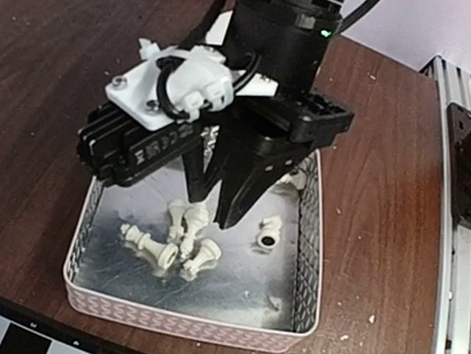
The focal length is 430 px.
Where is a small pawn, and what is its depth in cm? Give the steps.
Pixel: (209, 252)
Edges: (191, 275), (215, 243)
Apparent size = sqrt((215 - 191)**2 + (275 - 243)**2) = 40 px
True size ~ 3.0 cm
Distance = focal length * true size / apparent size = 430 * 3.0 / 40 = 32.2 cm
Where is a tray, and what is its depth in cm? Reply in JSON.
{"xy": [254, 300], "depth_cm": 31.2}
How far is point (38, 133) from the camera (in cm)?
37.6
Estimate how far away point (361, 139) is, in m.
0.44
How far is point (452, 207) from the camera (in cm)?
40.7
